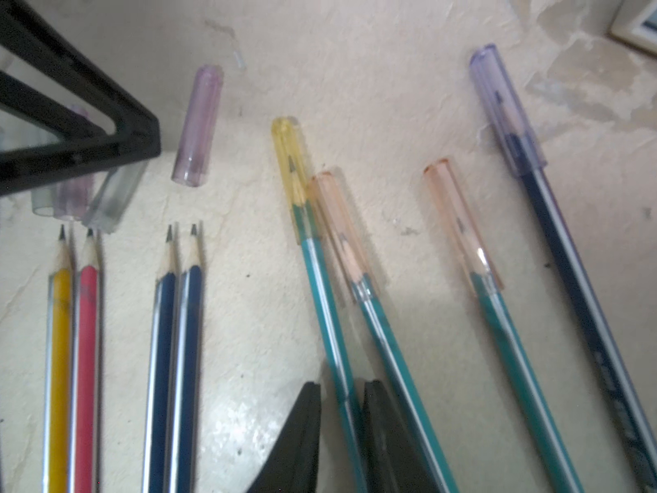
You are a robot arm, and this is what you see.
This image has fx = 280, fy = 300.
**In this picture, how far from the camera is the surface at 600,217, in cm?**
9.5 cm

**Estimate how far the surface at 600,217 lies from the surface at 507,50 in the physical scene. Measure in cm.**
7.0 cm

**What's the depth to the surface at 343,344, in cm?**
10.2 cm

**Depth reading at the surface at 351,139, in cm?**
11.3 cm

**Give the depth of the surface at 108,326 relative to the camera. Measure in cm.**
12.0 cm

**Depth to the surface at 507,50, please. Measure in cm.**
10.7 cm

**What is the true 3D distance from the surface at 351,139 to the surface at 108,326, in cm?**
12.4 cm

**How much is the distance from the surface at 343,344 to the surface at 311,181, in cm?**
6.0 cm

